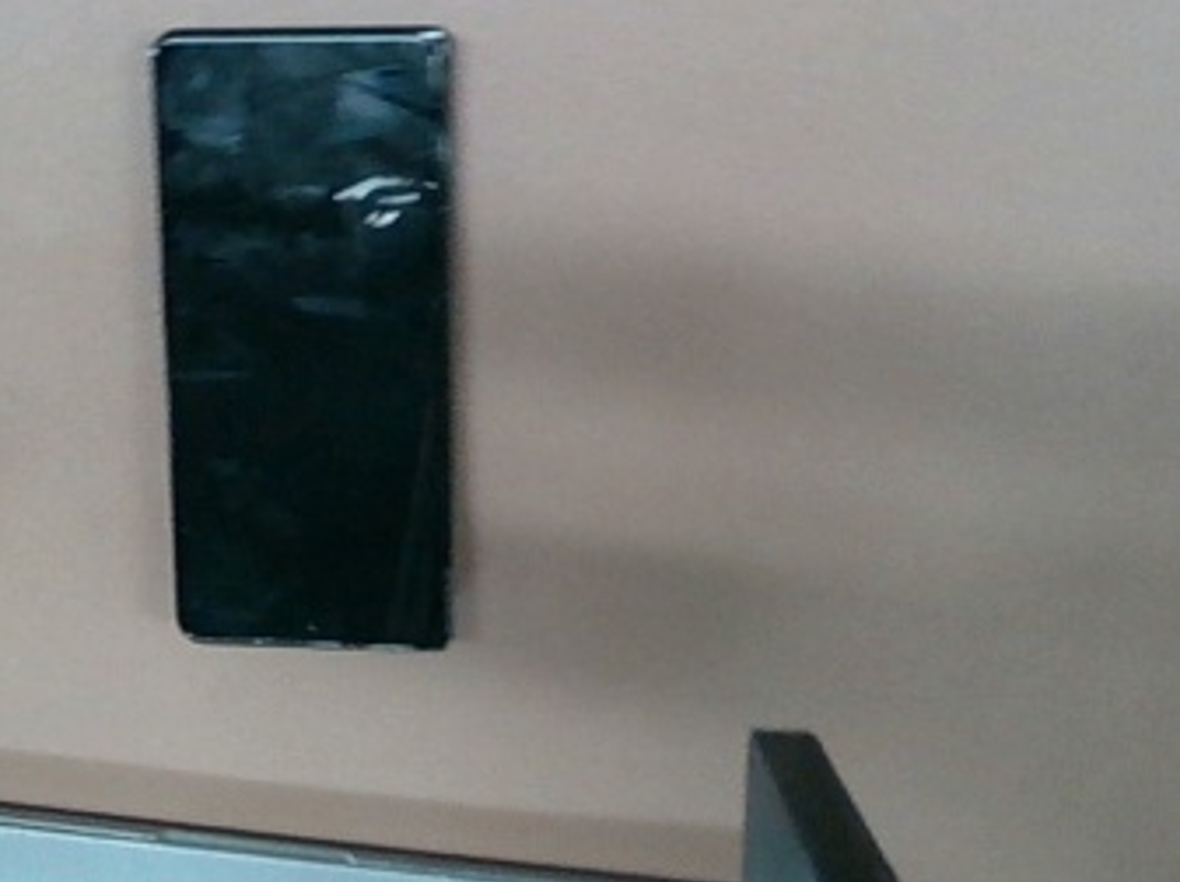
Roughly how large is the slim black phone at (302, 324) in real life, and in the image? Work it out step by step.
Physical span ~ 15.7 cm
Edges: (302, 33), (302, 642)
Span in the image = 642 - 33 = 609 px
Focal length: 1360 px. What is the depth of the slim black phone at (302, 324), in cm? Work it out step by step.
Distance = focal length * physical span / span in the image = 1360 * 15.7 / 609 = 35.1 cm
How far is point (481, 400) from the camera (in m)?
0.35
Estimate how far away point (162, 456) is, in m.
0.35
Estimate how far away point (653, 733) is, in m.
0.36
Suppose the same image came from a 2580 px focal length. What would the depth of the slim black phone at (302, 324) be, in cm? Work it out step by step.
Distance = focal length * physical span / span in the image = 2580 * 15.7 / 609 = 66.5 cm
